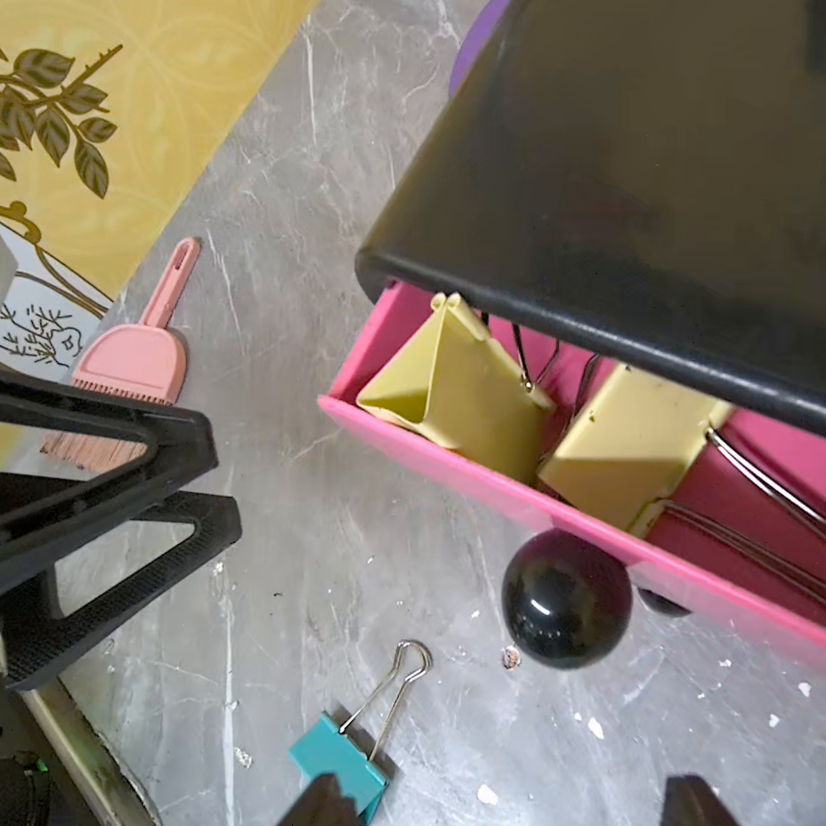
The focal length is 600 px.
the pale yellow folding binder clip at (451, 392)_width (cm):
3
further back: the blue clip at (327, 752) or the pale yellow folding binder clip at (451, 392):
blue clip
